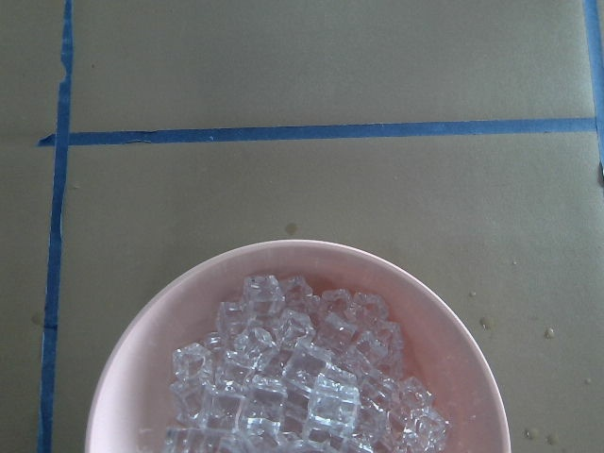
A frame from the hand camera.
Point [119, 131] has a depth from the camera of 0.331 meters.
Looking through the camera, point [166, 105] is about 0.333 meters away.
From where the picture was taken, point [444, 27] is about 0.335 meters away.
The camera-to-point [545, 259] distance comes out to 0.313 meters.
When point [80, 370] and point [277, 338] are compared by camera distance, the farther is point [80, 370].
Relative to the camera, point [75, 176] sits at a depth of 0.328 meters.
